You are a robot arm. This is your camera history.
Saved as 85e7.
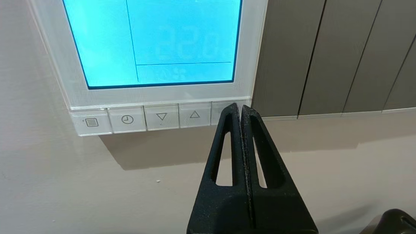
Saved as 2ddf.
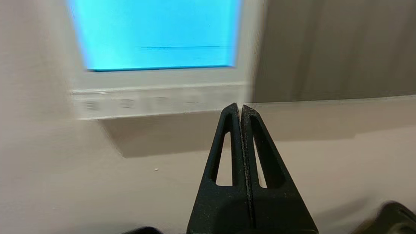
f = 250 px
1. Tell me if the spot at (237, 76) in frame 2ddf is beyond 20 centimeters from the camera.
nope
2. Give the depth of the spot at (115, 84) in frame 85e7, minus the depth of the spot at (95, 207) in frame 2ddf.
-7.6 centimeters
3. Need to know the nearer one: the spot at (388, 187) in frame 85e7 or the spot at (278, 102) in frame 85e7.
the spot at (278, 102) in frame 85e7
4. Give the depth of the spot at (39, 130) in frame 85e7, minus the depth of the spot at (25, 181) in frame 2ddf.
-2.6 centimeters
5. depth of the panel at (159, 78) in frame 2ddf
about 11.7 centimeters
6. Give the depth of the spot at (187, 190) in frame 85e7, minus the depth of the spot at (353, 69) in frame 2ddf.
4.8 centimeters
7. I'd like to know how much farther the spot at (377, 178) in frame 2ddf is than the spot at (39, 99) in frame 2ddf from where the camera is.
about 10.4 centimeters
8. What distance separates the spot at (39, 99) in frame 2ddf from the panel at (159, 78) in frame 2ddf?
about 6.6 centimeters
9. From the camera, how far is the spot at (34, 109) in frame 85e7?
about 12.6 centimeters
